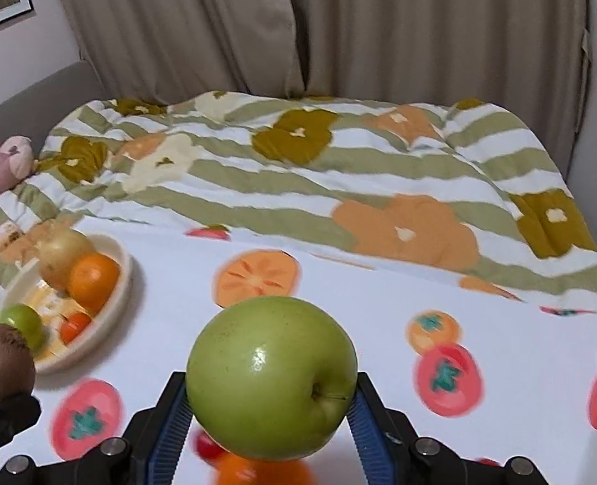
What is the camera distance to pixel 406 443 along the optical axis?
7.1 centimetres

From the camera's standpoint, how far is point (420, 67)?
1.041 m

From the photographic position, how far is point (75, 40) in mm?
1235

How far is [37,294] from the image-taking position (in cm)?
33.0

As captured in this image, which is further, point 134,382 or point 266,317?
point 134,382

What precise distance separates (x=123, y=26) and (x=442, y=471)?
172.4 centimetres

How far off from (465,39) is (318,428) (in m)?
1.257

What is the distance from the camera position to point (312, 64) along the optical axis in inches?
42.76

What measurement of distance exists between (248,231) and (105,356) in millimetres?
438

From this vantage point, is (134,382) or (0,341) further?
(134,382)

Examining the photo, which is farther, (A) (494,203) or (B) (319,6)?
(B) (319,6)

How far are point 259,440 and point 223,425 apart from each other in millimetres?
11

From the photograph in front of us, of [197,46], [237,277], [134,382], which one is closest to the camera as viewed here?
[134,382]

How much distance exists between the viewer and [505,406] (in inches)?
7.93

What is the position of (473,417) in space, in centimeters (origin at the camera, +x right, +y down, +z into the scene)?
(13.2, 12.0, 20.0)

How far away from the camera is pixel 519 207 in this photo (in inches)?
25.27

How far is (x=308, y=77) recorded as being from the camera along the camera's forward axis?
44.32 inches

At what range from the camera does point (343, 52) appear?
109.2 centimetres

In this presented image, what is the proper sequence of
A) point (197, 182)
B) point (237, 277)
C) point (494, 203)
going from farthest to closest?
point (197, 182) → point (494, 203) → point (237, 277)

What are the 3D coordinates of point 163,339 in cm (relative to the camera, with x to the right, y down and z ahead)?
(-12.0, 8.5, 27.7)

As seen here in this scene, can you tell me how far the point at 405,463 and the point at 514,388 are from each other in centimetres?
21.5

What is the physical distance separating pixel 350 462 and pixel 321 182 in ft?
2.094

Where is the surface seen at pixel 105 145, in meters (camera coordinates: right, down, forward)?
(-0.682, -0.380, 1.062)
